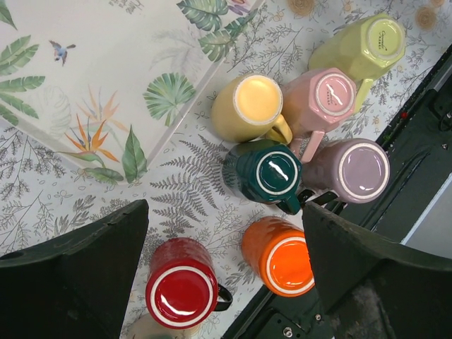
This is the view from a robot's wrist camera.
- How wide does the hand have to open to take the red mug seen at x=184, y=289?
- Close to 8.4 cm.
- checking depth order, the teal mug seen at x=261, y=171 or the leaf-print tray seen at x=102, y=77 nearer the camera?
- Going with the teal mug.
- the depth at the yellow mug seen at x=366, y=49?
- Estimated at 31.2 cm.
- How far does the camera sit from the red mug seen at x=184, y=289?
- About 30.7 cm.
